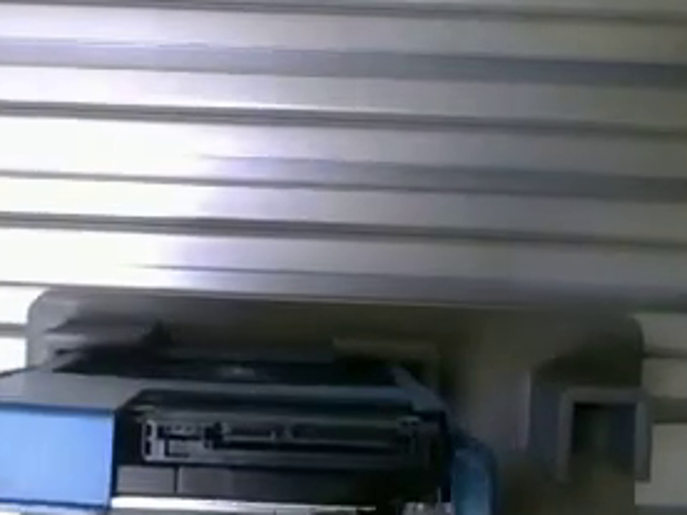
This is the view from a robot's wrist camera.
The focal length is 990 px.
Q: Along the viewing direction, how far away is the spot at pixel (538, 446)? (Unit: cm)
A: Roughly 34.7 centimetres
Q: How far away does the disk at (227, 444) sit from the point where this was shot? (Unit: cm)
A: Roughly 20.5 centimetres
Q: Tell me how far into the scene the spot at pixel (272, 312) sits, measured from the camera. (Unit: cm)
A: Roughly 35.3 centimetres
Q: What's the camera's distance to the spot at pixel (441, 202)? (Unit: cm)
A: Roughly 35.8 centimetres
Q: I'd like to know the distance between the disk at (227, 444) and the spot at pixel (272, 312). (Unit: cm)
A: Roughly 14.9 centimetres
